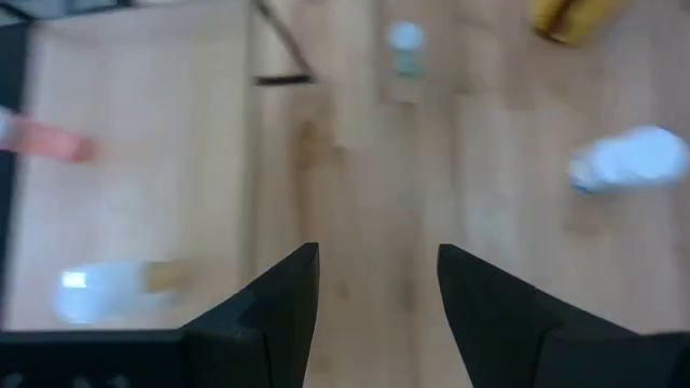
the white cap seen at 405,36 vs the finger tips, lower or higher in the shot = higher
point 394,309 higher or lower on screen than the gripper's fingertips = lower
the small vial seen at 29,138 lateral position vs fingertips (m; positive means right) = -0.224
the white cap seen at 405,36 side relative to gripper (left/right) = right
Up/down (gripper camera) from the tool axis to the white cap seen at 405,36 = up
